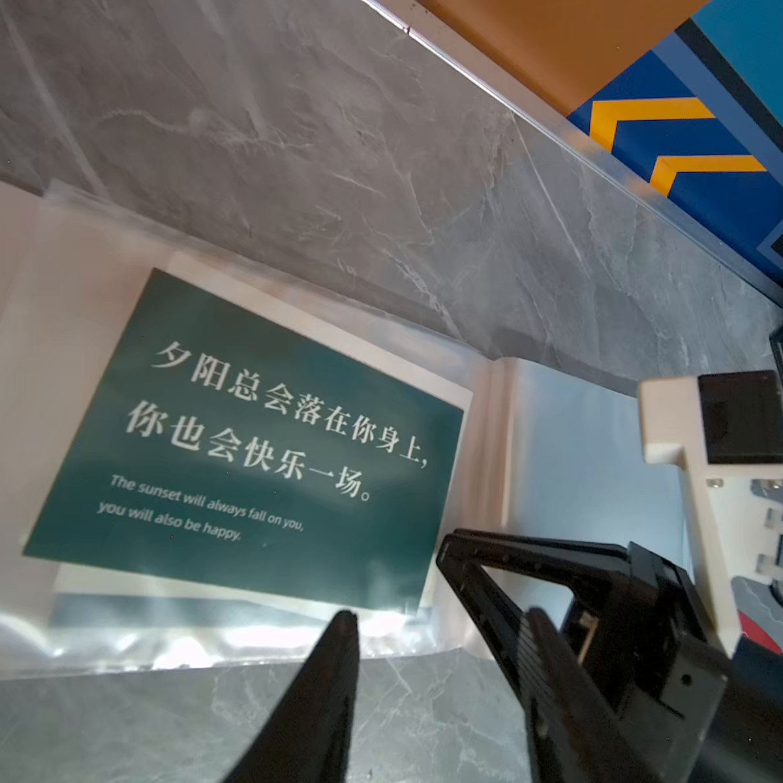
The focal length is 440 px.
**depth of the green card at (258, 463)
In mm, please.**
I'd say 167 millimeters.

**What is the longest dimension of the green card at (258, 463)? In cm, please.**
It's 14.0 centimeters long.

